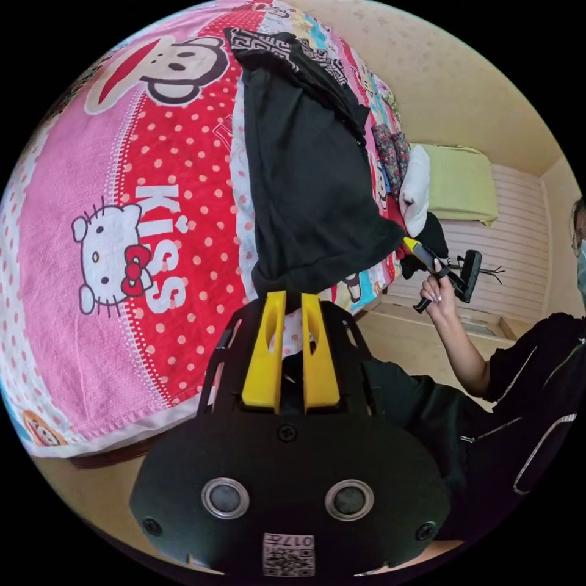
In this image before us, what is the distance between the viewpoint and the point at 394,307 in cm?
219.7

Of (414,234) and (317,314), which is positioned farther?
(414,234)

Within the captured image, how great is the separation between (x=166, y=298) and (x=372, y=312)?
228.5 centimetres

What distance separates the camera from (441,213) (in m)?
1.557

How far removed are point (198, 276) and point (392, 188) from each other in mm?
811

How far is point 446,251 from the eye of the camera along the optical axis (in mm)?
697

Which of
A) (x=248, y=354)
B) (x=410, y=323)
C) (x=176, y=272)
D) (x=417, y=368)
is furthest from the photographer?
(x=410, y=323)

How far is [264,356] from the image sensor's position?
0.256 feet

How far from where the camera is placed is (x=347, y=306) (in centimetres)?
36.0

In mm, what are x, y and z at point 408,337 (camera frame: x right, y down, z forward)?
(1132, 386, 1499)

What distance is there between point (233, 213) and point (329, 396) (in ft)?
0.617

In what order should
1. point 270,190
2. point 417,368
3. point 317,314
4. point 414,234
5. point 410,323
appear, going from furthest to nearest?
1. point 410,323
2. point 417,368
3. point 414,234
4. point 270,190
5. point 317,314

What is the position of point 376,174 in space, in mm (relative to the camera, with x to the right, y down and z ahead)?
(299, -460, 499)

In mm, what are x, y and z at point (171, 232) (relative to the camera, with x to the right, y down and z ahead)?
(-115, -62, 129)

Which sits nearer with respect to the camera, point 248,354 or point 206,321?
point 248,354

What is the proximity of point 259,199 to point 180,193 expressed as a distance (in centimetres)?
8.6

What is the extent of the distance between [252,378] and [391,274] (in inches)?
28.28

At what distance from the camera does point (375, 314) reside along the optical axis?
2067 mm

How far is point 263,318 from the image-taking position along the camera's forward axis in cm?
9.9

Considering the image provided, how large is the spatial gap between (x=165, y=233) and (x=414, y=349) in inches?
70.38

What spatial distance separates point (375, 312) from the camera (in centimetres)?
211.5

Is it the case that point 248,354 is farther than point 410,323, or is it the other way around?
point 410,323

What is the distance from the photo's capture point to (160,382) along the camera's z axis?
0.131 meters
